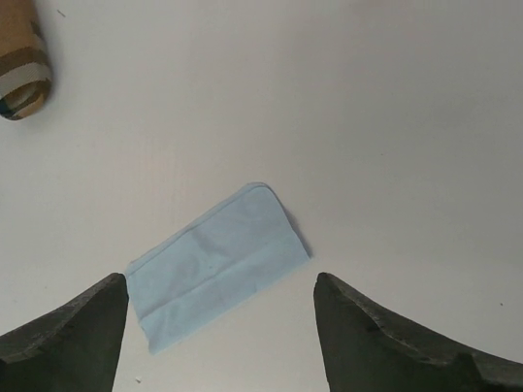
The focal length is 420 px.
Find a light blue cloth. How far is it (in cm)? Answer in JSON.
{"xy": [234, 252], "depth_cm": 28.9}
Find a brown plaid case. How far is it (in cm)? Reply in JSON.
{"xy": [8, 46], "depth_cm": 35.5}
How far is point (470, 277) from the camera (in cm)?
23.3
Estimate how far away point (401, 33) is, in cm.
26.3
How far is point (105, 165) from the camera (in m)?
0.343
